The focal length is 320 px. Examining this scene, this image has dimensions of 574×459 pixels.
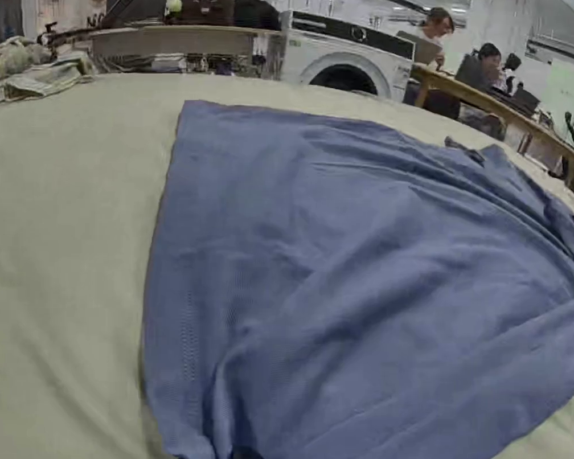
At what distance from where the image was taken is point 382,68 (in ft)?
4.55

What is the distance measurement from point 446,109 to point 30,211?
258.2 cm

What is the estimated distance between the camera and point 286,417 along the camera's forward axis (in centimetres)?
12.5

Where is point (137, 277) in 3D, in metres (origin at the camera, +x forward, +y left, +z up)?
(0.146, 0.073, -0.022)

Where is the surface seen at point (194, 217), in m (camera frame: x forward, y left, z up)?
(0.192, 0.055, 0.008)

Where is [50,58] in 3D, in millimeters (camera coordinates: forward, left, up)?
(681, 604, 530)

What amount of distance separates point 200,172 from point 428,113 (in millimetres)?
1060

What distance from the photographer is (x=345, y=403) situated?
138 mm

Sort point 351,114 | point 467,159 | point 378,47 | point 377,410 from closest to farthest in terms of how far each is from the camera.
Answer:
point 377,410, point 467,159, point 351,114, point 378,47

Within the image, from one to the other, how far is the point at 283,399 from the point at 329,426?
0.084 ft

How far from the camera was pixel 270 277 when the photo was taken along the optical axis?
186 mm

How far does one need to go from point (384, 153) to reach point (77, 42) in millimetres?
1469

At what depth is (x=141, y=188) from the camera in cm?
21.2

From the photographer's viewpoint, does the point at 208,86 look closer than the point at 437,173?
No

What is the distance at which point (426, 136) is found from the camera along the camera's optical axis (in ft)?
2.01

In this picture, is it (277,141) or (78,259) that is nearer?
(78,259)

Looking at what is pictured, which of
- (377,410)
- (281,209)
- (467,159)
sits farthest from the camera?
(467,159)

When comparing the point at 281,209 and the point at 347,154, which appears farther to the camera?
the point at 347,154

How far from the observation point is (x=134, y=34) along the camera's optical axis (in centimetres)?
115.4

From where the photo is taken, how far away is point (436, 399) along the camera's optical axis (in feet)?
0.49

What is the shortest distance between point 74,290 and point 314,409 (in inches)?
5.01

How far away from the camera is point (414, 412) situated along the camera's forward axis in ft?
0.47

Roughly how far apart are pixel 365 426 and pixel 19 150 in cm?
37.9
